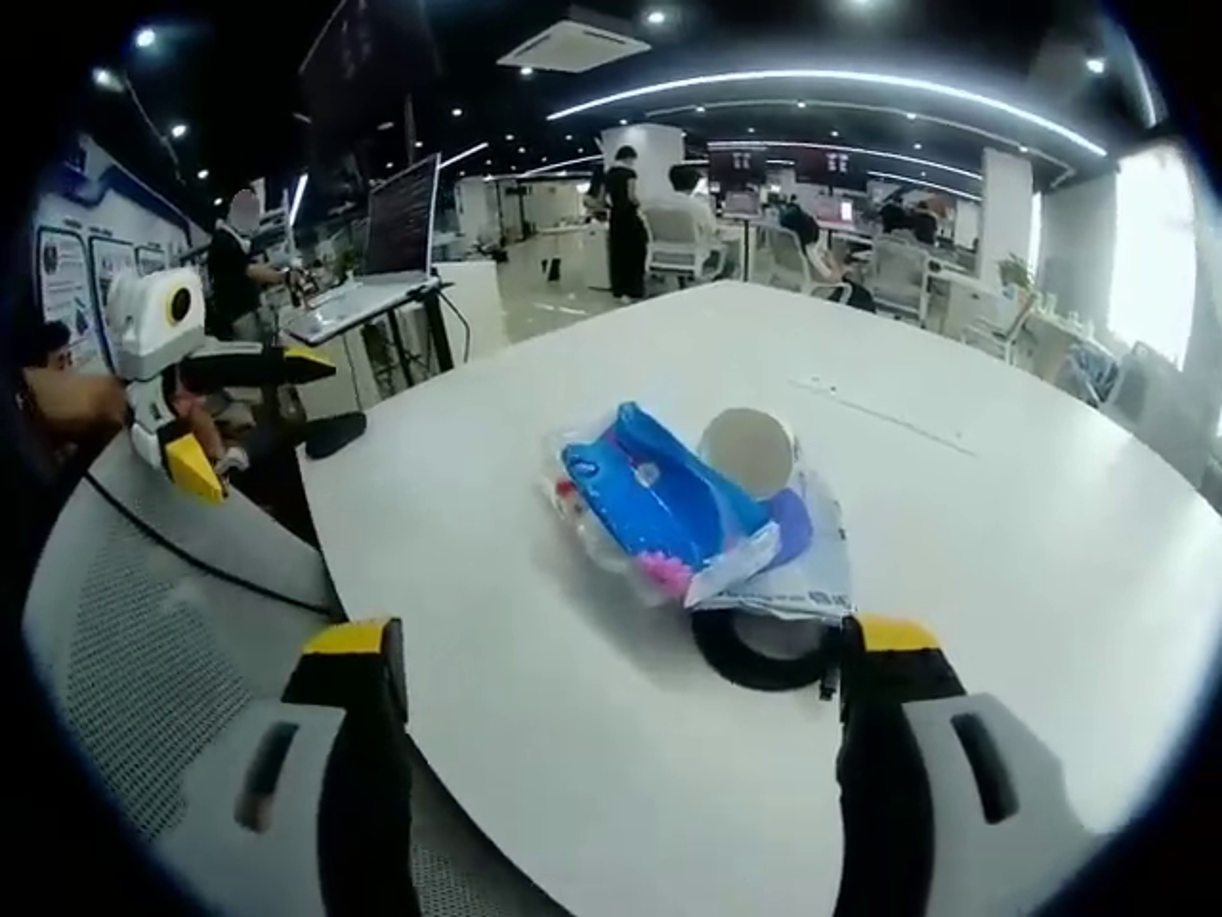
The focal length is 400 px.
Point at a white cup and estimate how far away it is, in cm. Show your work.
Location: (749, 451)
Edges: (713, 420), (789, 475)
Size in the image = √((789 - 713)² + (475 - 420)²) = 94 px
Actual size ≈ 6.9 cm
Distance from the camera = focal length × actual size / size in the image = 400 × 6.9 / 94 = 29.4 cm
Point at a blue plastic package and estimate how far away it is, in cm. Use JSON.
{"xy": [669, 501], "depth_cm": 23.8}
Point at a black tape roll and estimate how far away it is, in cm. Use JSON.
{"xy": [764, 652], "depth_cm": 20.7}
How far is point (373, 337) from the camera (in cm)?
175.5
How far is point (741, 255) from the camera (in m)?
3.292
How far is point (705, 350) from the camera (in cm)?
62.9
